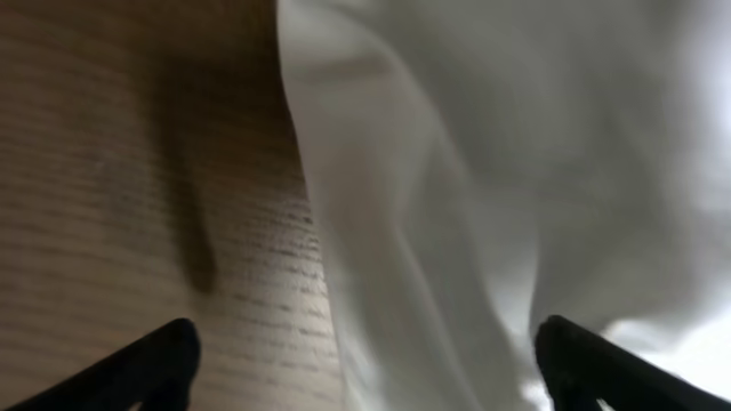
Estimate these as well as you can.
### From this vantage point, how far off is point [255, 89]?
Around 8.7 cm.

### Need depth of point [423, 110] from the camera.
Around 8.8 cm.

### Please tell me the depth of point [636, 75] as seen from the camera.
Around 8.8 cm.

### Tell me the distance from the viewpoint to point [548, 196].
Around 9.8 cm.

### How far off is point [163, 156] from whoever took this picture?
Around 9.1 cm.

